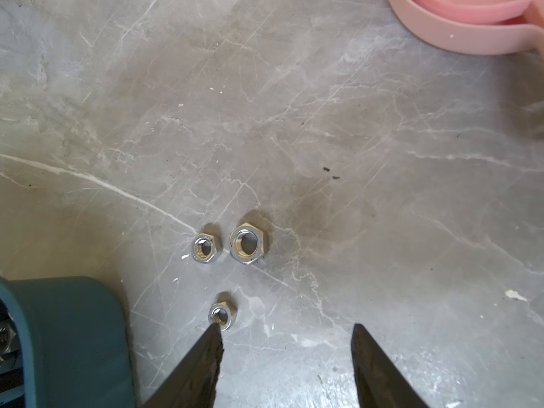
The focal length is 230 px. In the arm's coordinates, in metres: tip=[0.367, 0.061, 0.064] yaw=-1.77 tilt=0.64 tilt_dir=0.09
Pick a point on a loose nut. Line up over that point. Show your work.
Loose nut: at (222, 315)
Where the gripper would land: (300, 299)
Gap right in the picture ≈ -0.055 m
Gap up in the picture ≈ -0.012 m
Picture right, in the arm's axes = (cos(yaw), sin(yaw)) = (cos(-1.77), sin(-1.77)) = (-0.198, -0.980)
Picture up, in the arm's axes = (-sin(yaw), cos(yaw)) = (0.980, -0.198)
Move = gap right * picture right + gap up * picture up = -0.055 * (-0.198, -0.980) + (-0.012) * (0.980, -0.198) = (-0.001, 0.056) m
New position = tip + move = (0.367, 0.061) + (-0.001, 0.056) = (0.366, 0.117) m
Length of the move = sqrt((-0.001)^2 + 0.056^2) = 0.056 m
Lined up before moving (within 0.02 m)? 0.056 >= 0.02, so no
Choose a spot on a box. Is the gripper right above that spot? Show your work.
Box: at (72, 317)
Where the gripper would land: (300, 299)
Gap right in the picture ≈ -0.136 m
Gap up in the picture ≈ -0.008 m
Picture right, in the arm's axes = (cos(yaw), sin(yaw)) = (cos(-1.77), sin(-1.77)) = (-0.198, -0.980)
Picture up, in the arm's axes = (-sin(yaw), cos(yaw)) = (0.980, -0.198)
Move = gap right * picture right + gap up * picture up = -0.136 * (-0.198, -0.980) + (-0.008) * (0.980, -0.198) = (0.019, 0.135) m
New position = tip + move = (0.367, 0.061) + (0.019, 0.135) = (0.386, 0.196) m
Length of the move = sqrt(0.019^2 + 0.135^2) = 0.136 m
Lined up (within 0.02 m)? 0.136 >= 0.02, so no
